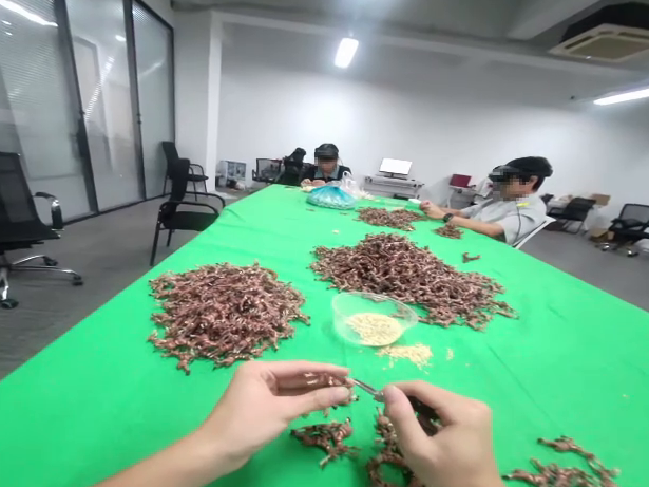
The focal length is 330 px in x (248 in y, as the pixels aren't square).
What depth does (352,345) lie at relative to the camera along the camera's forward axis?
1.641 ft

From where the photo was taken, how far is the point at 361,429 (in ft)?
1.080

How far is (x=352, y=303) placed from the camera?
64.5 cm

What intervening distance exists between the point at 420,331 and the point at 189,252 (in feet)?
2.095

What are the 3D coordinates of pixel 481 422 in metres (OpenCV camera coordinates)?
(0.118, 0.178, 0.237)

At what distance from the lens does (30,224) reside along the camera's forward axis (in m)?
2.314

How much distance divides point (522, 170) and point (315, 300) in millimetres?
1885

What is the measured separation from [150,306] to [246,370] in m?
0.327

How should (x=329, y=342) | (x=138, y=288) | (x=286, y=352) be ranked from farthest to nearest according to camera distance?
(x=138, y=288), (x=329, y=342), (x=286, y=352)

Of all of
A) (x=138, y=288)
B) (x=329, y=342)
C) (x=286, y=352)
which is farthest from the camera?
(x=138, y=288)

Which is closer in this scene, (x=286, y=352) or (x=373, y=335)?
(x=286, y=352)

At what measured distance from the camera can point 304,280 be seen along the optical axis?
2.452ft

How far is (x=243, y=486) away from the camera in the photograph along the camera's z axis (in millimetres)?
243

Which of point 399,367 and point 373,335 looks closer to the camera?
point 399,367

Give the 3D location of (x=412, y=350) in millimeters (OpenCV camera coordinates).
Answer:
(140, 226, 519)

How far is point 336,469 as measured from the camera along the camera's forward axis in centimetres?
27.6

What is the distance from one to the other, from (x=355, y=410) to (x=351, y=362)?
10.5cm

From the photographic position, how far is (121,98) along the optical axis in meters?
6.403

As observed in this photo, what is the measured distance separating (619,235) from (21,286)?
941.3cm

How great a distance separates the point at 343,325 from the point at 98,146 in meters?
7.201

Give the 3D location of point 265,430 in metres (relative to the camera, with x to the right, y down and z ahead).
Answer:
(-0.043, 0.182, 0.219)

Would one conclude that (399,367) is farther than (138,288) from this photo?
No

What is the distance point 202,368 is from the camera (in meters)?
0.388
